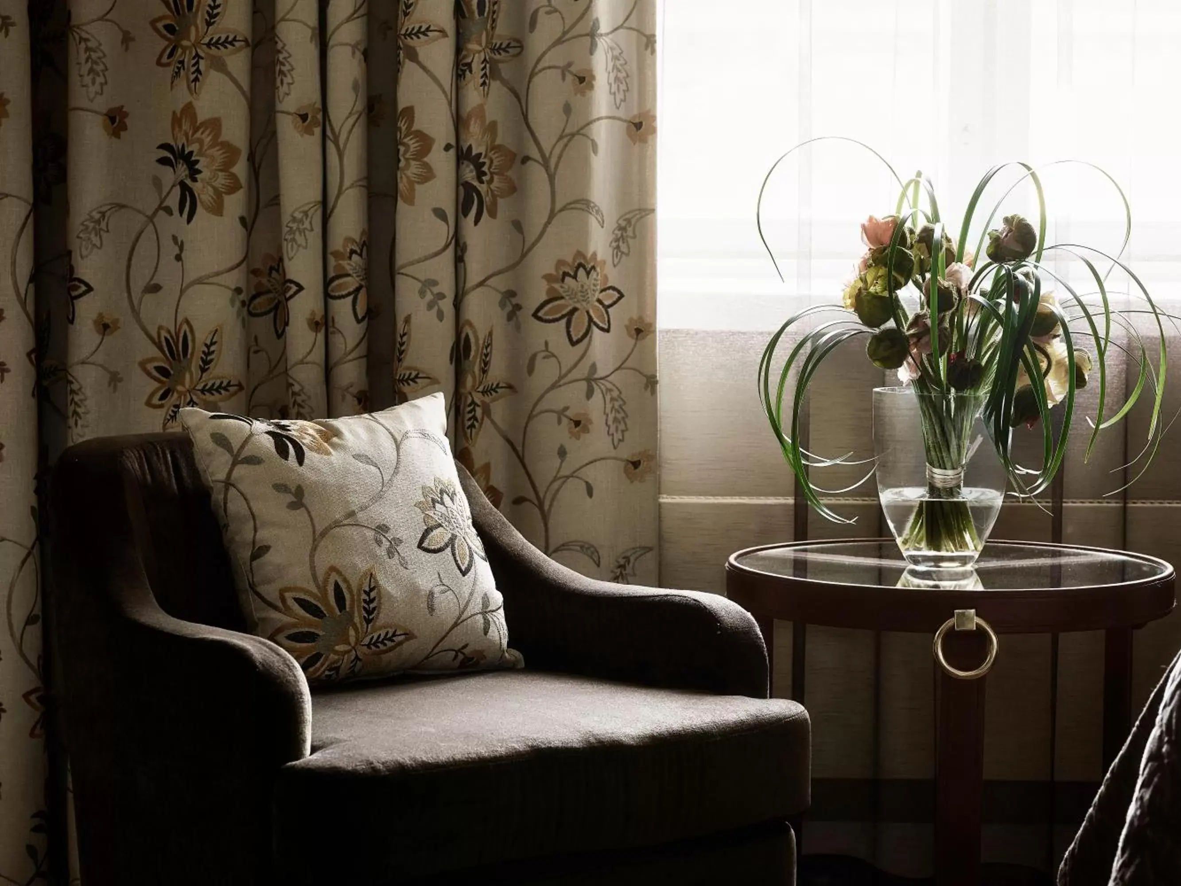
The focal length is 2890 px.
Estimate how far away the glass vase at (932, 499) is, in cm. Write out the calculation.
Opposite edges: (911, 386), (923, 587)
Actual span ≈ 27.9 cm
Apparent span = √((923 - 911)² + (587 - 386)²) = 201 px
Depth = focal length · actual span / apparent span = 2890 · 27.9 / 201 = 401.1 cm
